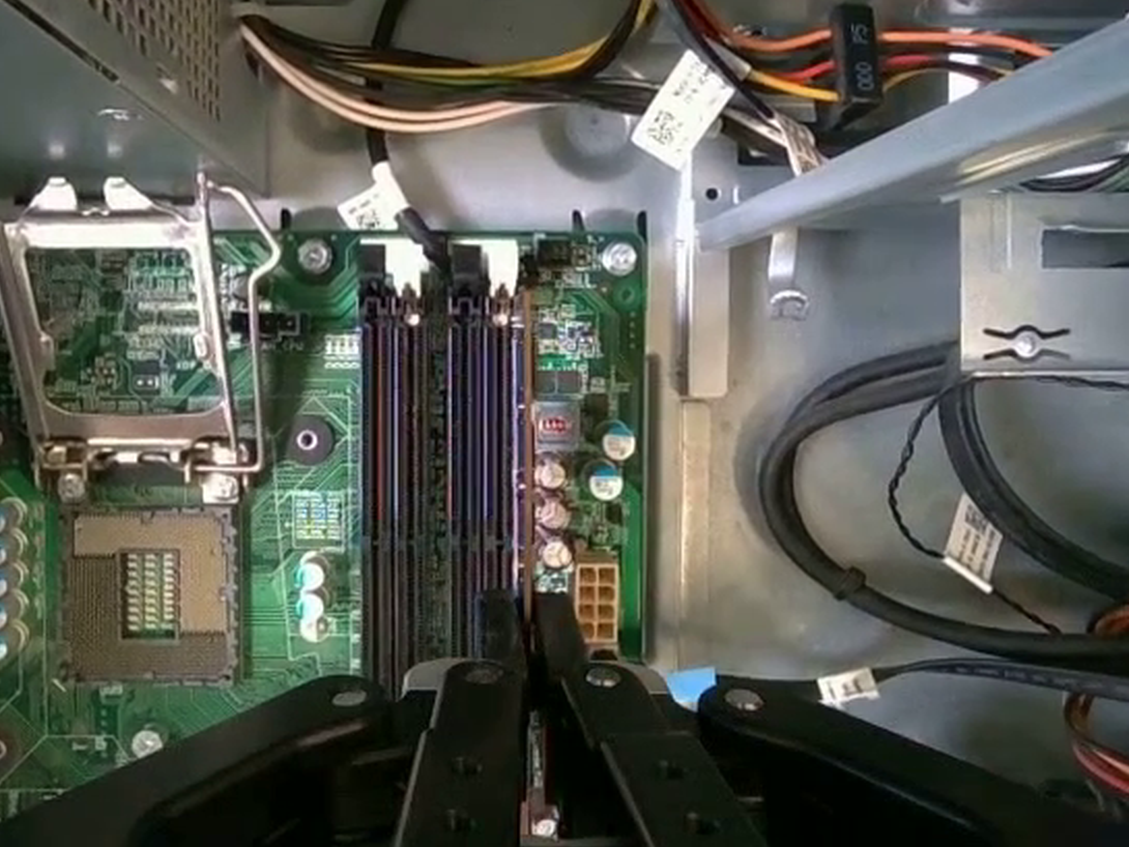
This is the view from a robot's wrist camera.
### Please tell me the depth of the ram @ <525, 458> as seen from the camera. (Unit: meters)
About 0.186 meters

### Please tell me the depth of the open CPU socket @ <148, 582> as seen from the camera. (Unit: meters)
About 0.193 meters

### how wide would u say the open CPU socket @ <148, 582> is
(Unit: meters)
About 0.040 meters

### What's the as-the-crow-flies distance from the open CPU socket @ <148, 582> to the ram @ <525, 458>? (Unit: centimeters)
About 9.4 centimeters

